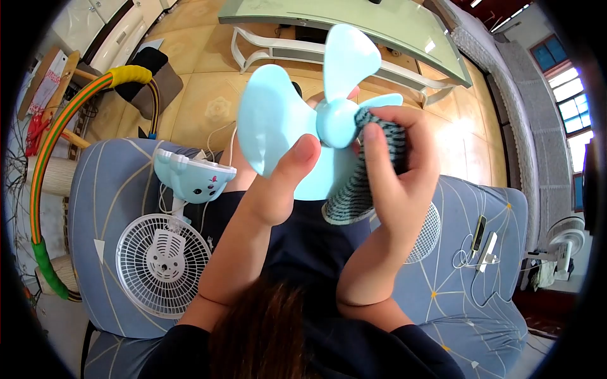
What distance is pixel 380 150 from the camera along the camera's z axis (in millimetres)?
138

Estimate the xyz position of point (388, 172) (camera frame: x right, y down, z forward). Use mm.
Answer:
(68, -11, 139)

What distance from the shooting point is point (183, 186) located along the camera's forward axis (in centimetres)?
27.5

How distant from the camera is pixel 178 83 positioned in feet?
2.475

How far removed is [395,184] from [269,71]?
0.404 ft

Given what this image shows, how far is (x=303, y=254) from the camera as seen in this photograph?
36.9 cm

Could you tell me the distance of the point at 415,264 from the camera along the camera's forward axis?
1.604 ft

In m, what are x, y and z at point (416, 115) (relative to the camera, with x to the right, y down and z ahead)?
(0.090, -0.056, 0.124)

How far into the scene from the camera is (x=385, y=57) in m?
0.771

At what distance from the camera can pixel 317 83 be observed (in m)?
0.945

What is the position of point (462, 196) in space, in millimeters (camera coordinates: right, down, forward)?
(589, 31, 524)

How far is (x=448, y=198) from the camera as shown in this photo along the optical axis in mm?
511

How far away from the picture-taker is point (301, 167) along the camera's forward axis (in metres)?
0.111
